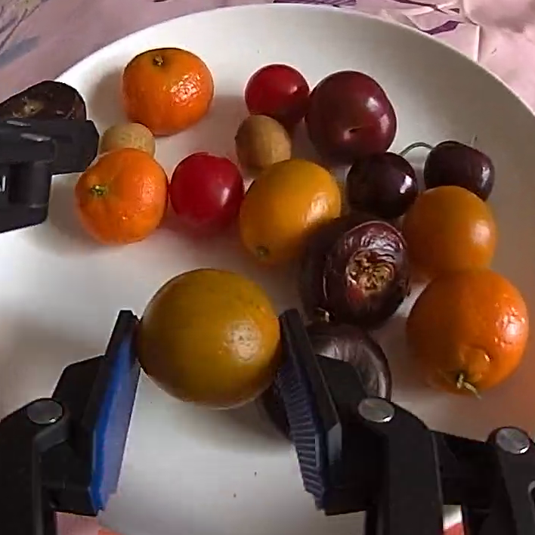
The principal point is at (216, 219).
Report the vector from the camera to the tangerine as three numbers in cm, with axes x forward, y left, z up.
20.5, 2.0, 5.3

